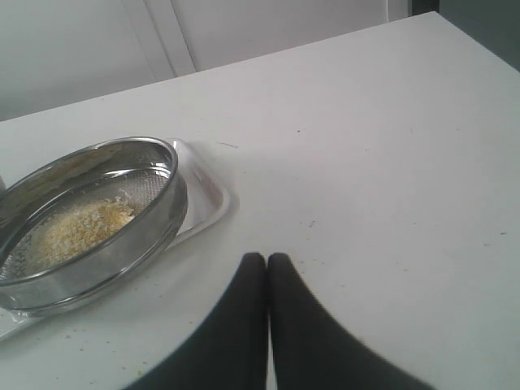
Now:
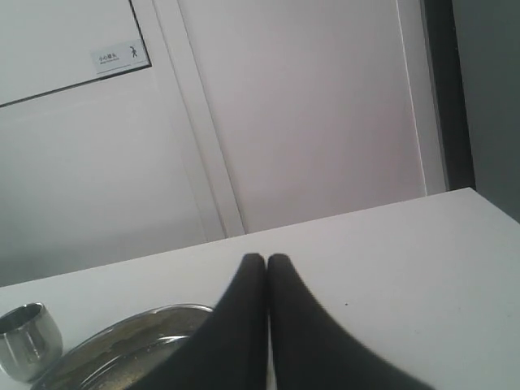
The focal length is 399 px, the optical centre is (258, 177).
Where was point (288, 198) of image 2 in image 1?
[241, 34]
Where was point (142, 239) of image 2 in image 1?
[85, 85]
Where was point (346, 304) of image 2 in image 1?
[298, 129]
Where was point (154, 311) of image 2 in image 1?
[95, 147]
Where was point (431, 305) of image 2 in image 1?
[382, 124]
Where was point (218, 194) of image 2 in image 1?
[163, 31]
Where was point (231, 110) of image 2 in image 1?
out of view
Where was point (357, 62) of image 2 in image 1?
out of view
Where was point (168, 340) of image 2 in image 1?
[117, 173]
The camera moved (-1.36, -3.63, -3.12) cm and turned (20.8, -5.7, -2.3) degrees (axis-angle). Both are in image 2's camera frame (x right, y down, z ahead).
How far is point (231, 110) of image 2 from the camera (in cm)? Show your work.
Match in image 1: out of view, so can't triangulate
Depth by eye ≈ 111.2 cm
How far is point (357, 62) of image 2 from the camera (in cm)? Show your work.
Match in image 1: out of view, so can't triangulate
Depth by eye ≈ 103.7 cm
